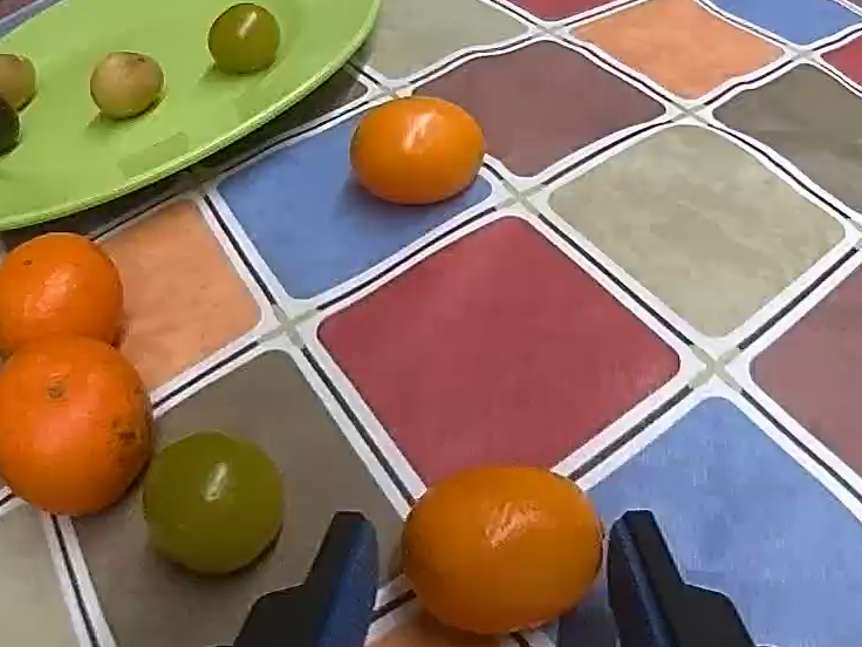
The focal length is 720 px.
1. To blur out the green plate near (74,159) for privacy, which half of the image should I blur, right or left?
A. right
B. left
B
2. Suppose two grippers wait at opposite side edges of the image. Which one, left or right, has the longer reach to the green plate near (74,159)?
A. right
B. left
A
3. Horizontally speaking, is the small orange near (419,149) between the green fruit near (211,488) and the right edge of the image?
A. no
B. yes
B
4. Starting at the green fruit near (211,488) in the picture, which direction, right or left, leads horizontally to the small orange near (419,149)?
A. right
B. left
A
